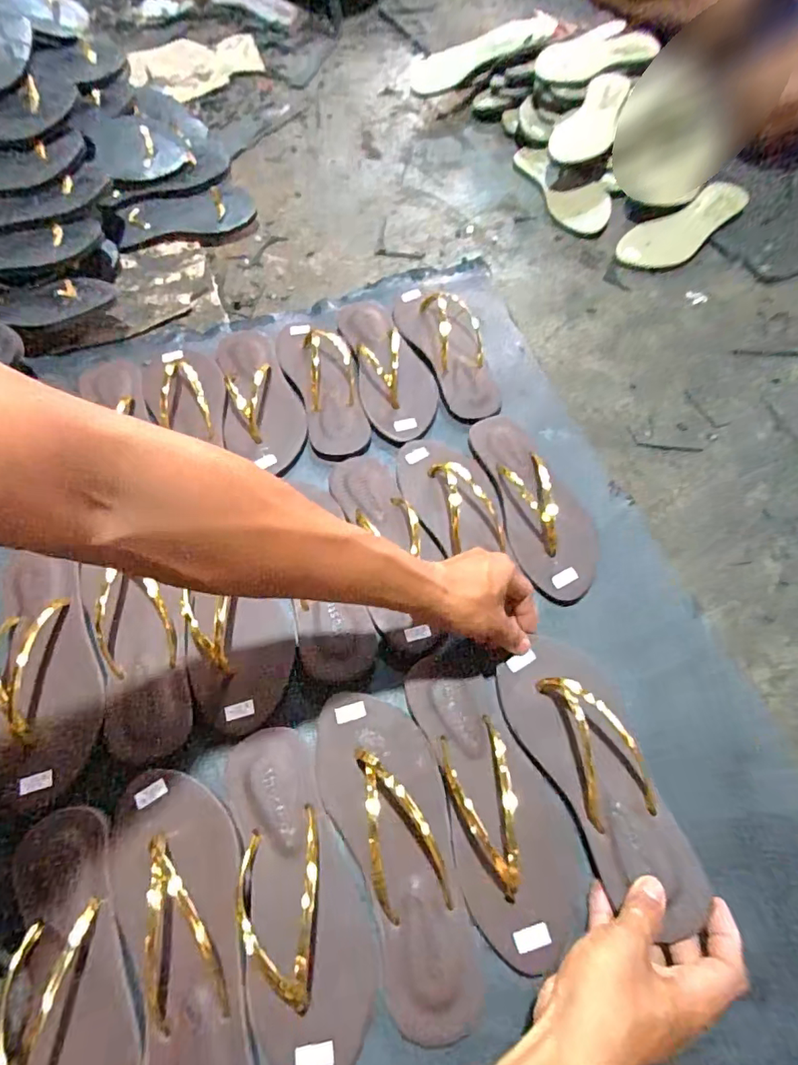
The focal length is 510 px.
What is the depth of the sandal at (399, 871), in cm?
39.5
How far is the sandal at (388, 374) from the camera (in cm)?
63.7
